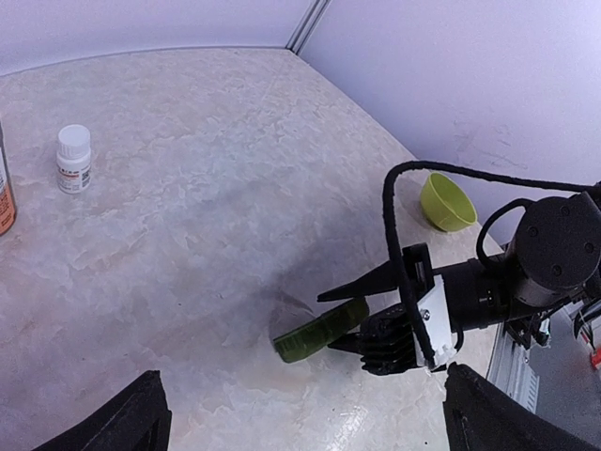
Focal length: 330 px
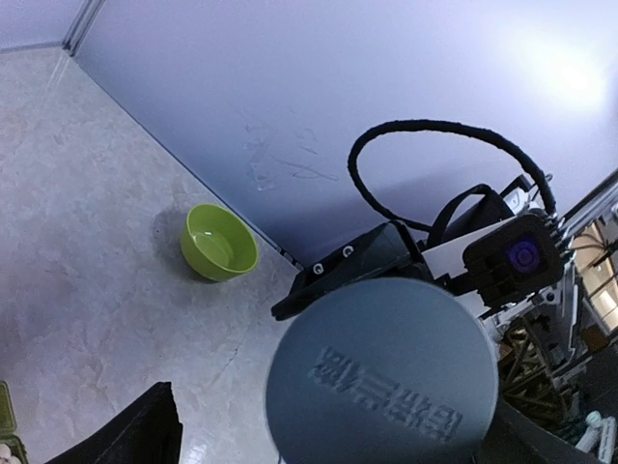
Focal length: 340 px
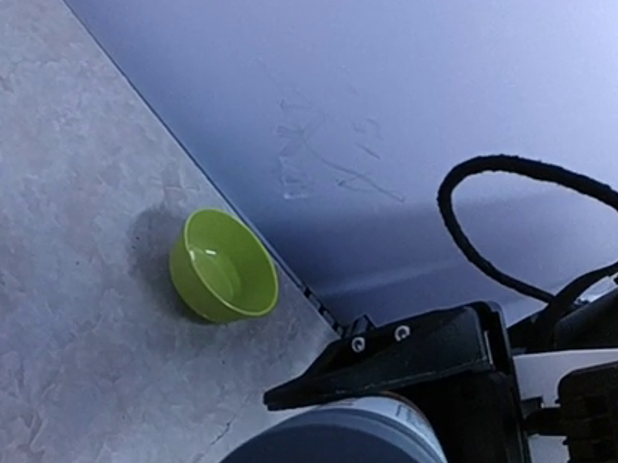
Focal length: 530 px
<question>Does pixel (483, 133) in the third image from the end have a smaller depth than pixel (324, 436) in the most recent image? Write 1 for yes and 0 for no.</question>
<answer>0</answer>
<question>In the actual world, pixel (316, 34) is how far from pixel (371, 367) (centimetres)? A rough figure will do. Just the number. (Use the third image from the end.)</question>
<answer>83</answer>
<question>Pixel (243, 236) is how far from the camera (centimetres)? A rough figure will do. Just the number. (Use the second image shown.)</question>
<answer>48</answer>
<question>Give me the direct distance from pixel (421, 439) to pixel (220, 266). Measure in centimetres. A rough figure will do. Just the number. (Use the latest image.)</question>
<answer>43</answer>
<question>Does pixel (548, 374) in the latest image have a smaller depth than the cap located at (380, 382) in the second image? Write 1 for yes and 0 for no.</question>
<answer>0</answer>
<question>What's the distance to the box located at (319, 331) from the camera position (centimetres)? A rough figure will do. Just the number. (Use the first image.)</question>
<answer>27</answer>
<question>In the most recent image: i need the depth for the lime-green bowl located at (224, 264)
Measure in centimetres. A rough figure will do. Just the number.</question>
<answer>52</answer>
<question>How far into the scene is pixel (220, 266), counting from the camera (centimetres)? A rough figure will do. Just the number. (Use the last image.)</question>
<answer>51</answer>
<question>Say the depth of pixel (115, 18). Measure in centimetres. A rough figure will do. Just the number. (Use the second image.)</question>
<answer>52</answer>
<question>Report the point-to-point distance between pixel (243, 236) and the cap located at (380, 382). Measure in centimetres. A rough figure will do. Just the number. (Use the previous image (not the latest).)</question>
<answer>44</answer>
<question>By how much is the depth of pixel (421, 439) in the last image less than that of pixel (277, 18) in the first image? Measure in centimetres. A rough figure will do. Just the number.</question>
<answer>57</answer>
